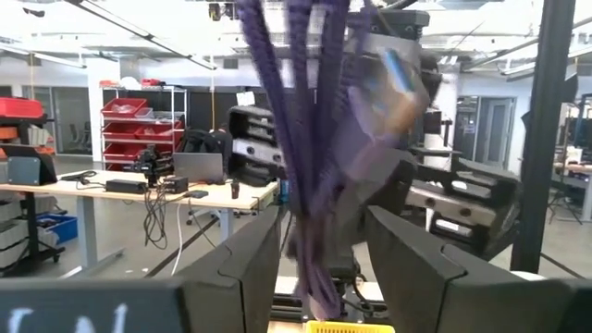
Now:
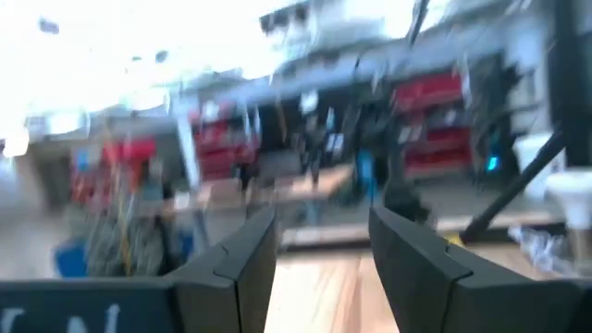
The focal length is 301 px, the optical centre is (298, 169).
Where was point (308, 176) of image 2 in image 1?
[228, 179]
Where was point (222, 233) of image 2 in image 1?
[116, 222]
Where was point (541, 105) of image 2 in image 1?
[451, 153]
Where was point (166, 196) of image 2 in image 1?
[45, 171]
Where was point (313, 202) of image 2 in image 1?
[231, 210]
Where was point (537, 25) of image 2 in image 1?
[460, 82]
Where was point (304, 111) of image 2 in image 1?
[239, 106]
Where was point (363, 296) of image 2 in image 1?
out of view
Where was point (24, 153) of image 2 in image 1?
out of view
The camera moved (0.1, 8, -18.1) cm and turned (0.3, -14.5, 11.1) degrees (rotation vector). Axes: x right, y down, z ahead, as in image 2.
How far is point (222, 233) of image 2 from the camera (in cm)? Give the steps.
In image 1: (116, 222)
Lens distortion: small
Corrected for the turn = (116, 222) rotated by (-0.3, 14.5, -11.1) degrees = (219, 242)
Parallax in y = 242 - 233 = 9 px, too small to triangulate
Depth by eye ≈ 405.7 cm
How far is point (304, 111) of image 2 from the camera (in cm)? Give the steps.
In image 1: (239, 106)
Lens distortion: small
Corrected for the turn = (239, 106) rotated by (-0.3, 14.5, -11.1) degrees = (305, 114)
Parallax in y = 114 - 111 = 3 px, too small to triangulate
Depth by eye ≈ 461.4 cm
